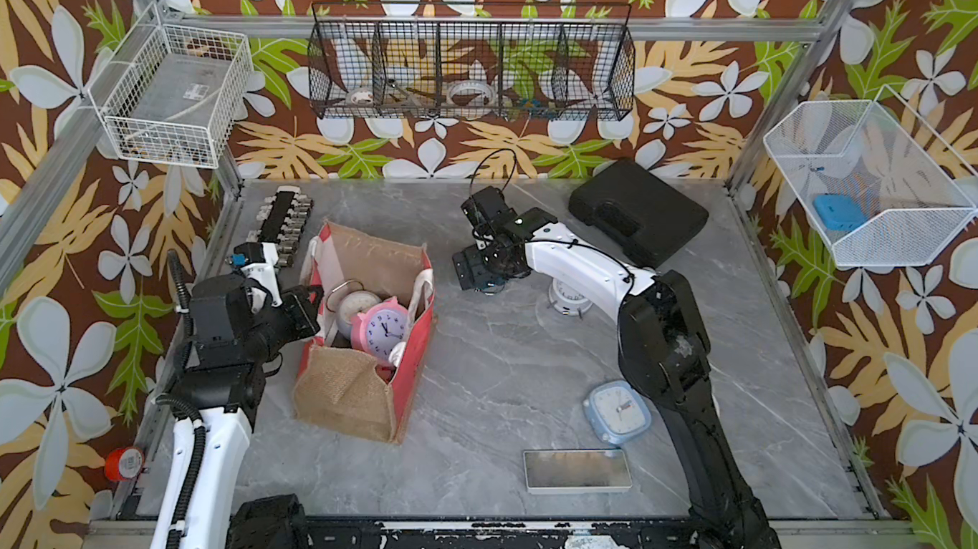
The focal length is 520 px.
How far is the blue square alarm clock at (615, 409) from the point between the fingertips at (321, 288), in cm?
51.1
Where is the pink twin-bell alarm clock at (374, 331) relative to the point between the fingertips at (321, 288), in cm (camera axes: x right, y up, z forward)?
7.1, -7.4, 5.6
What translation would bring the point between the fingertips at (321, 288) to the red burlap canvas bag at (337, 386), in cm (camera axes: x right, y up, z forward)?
3.3, -13.8, -3.4
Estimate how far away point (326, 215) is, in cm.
116.6
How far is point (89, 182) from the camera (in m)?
0.777
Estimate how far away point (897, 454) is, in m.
0.802
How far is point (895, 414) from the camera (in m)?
0.805
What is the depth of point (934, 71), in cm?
73.7
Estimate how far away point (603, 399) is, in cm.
87.1
